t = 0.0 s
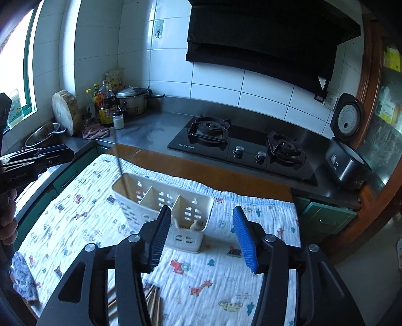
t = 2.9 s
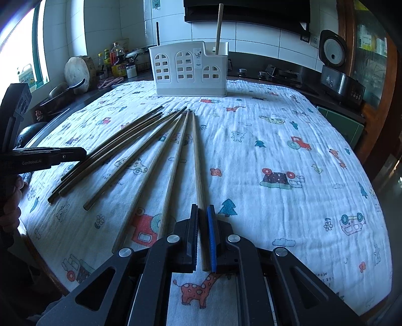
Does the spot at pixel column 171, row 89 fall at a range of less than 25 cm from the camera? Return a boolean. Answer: false
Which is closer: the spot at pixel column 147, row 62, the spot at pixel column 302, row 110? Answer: Out of the spot at pixel column 147, row 62 and the spot at pixel column 302, row 110, closest to the camera is the spot at pixel column 302, row 110.
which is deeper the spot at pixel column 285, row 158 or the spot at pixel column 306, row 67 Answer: In terms of distance to the camera, between the spot at pixel column 285, row 158 and the spot at pixel column 306, row 67 the larger belongs to the spot at pixel column 306, row 67.
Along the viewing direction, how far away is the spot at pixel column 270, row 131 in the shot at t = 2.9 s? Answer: From where the picture was taken, the spot at pixel column 270, row 131 in the shot at t = 2.9 s is about 22.2 cm away.
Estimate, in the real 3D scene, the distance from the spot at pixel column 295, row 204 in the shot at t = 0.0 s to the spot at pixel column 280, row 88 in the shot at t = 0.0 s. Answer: The spot at pixel column 280, row 88 in the shot at t = 0.0 s lies at a distance from the spot at pixel column 295, row 204 in the shot at t = 0.0 s of about 69.2 cm.
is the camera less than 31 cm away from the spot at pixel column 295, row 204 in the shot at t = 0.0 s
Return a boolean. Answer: false
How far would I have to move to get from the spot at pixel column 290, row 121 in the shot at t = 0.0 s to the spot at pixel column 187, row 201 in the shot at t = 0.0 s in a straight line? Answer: A straight line from the spot at pixel column 290, row 121 in the shot at t = 0.0 s to the spot at pixel column 187, row 201 in the shot at t = 0.0 s would be 94.1 cm long.
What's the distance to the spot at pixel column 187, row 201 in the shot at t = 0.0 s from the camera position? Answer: The range from the camera to the spot at pixel column 187, row 201 in the shot at t = 0.0 s is 29.5 cm.
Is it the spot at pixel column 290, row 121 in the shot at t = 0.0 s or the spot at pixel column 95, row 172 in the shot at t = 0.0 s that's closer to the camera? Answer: Of the spot at pixel column 290, row 121 in the shot at t = 0.0 s and the spot at pixel column 95, row 172 in the shot at t = 0.0 s, nearest the camera position is the spot at pixel column 95, row 172 in the shot at t = 0.0 s.
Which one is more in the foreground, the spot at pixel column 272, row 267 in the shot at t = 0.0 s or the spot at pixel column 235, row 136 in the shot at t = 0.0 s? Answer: In the depth comparison of the spot at pixel column 272, row 267 in the shot at t = 0.0 s and the spot at pixel column 235, row 136 in the shot at t = 0.0 s, the closer one is the spot at pixel column 272, row 267 in the shot at t = 0.0 s.
